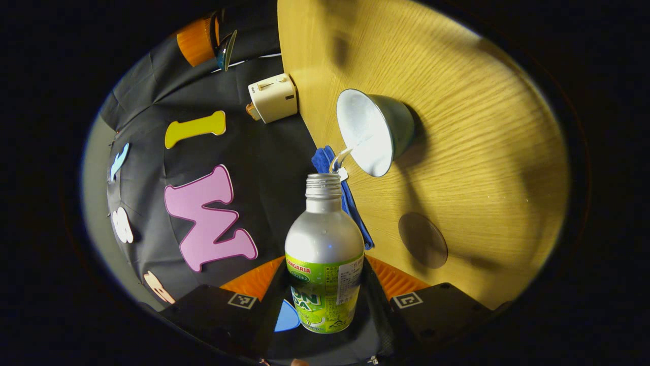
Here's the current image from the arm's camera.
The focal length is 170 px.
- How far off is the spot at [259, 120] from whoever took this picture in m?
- 0.496m
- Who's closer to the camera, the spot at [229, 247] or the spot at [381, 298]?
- the spot at [381, 298]
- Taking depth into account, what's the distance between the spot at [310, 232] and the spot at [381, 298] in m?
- 0.067m
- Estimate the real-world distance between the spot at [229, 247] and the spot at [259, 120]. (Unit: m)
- 0.475m
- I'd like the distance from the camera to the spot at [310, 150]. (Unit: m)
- 0.511m
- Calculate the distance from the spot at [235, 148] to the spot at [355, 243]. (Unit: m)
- 0.502m
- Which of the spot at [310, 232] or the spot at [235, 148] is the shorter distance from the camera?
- the spot at [310, 232]
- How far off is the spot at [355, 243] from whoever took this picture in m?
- 0.101m
